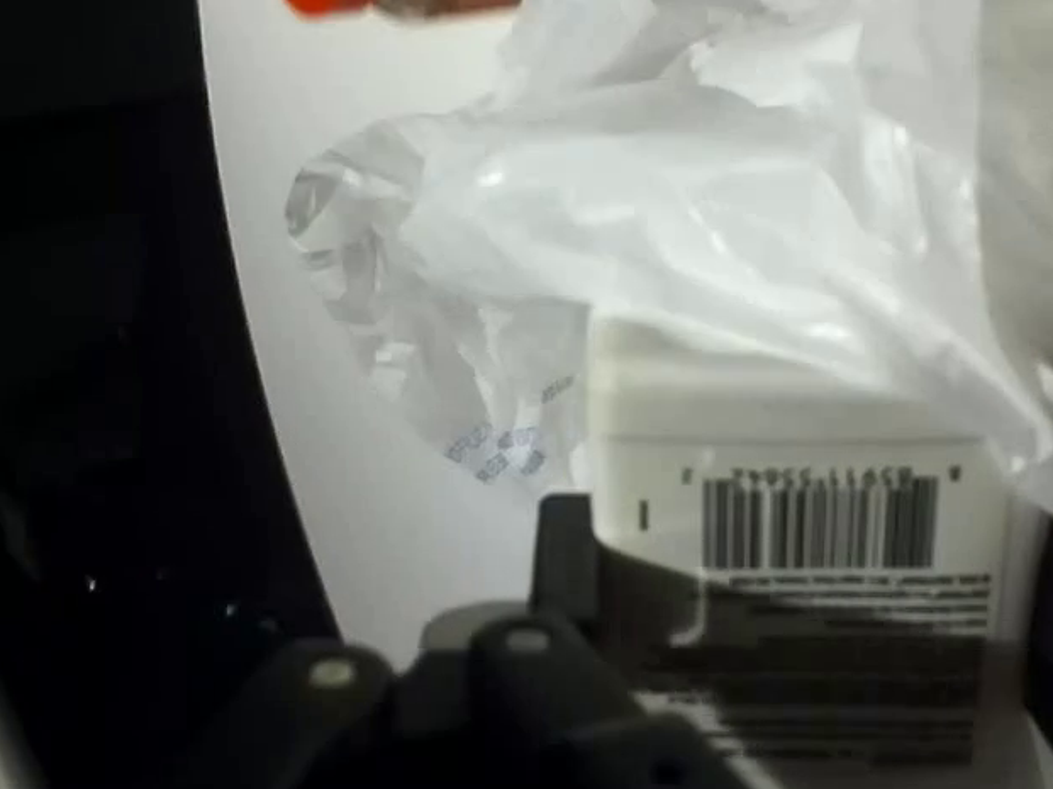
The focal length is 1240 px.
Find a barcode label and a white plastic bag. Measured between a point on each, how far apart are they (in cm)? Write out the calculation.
Barcode label: at (789, 520), depth ~ 14.4 cm
White plastic bag: at (863, 226), depth ~ 13.6 cm
Difference in the image plane ~ 3.4 cm
Depth difference = 14.4 - 13.6 = 0.8 cm
Distance = sqrt(difference in the image plane**2 + depth difference**2) = sqrt(3.4**2 + 0.8**2) = 3.5 cm
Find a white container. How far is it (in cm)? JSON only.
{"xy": [818, 608], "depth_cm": 14.7}
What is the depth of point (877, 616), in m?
0.146
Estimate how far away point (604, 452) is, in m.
0.146
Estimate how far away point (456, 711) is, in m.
0.120
